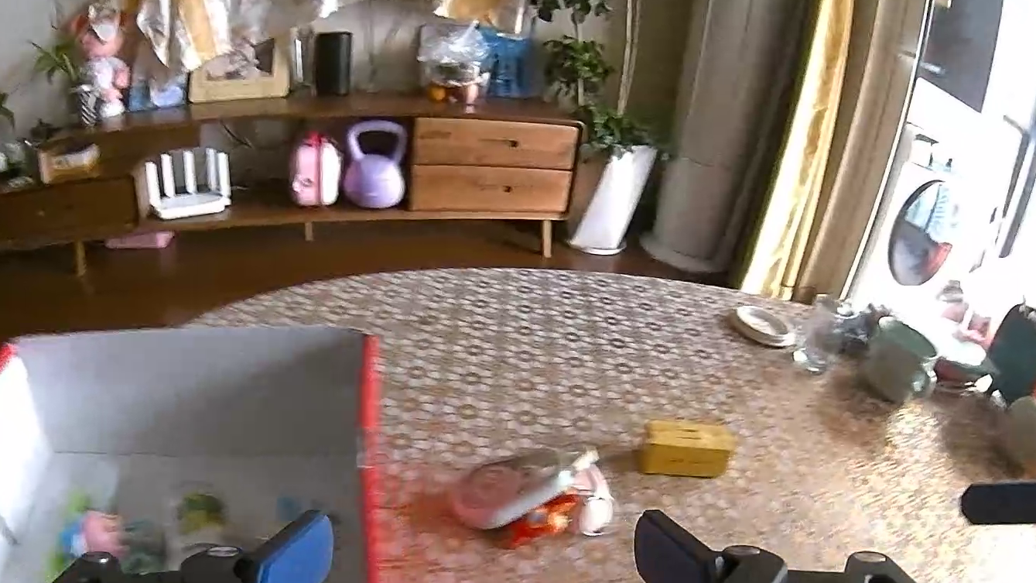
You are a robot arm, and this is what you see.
When the white dish at pixel (763, 327) and the yellow block at pixel (677, 446) are compared by camera distance, the farther is the white dish.
The span of the yellow block at pixel (677, 446) from edge to edge is 0.042 metres.
In terms of distance to the camera, between the box at pixel (256, 414) and the wooden sideboard at pixel (497, 159) the larger belongs to the wooden sideboard.
